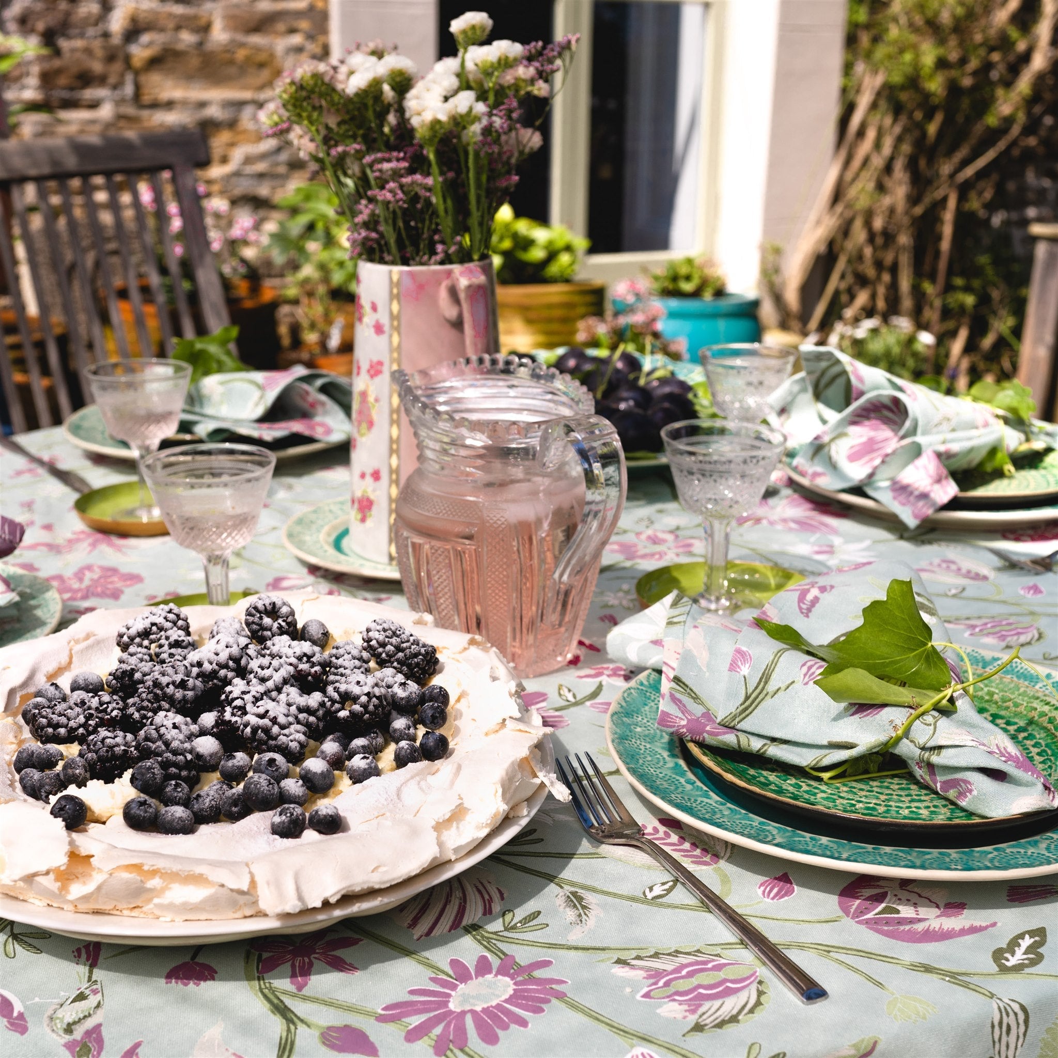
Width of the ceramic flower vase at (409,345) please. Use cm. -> 10.4 centimeters.
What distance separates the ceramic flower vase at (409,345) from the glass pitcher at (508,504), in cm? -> 19.6 centimeters.
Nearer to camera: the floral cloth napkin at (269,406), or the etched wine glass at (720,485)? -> The etched wine glass.
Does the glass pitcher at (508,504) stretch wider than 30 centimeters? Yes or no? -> No.
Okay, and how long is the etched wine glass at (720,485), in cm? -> 13.2 centimeters.
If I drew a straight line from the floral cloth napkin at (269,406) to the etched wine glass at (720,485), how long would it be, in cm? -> 51.7 centimeters.
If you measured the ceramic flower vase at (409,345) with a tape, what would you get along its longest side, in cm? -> 21.3 centimeters.
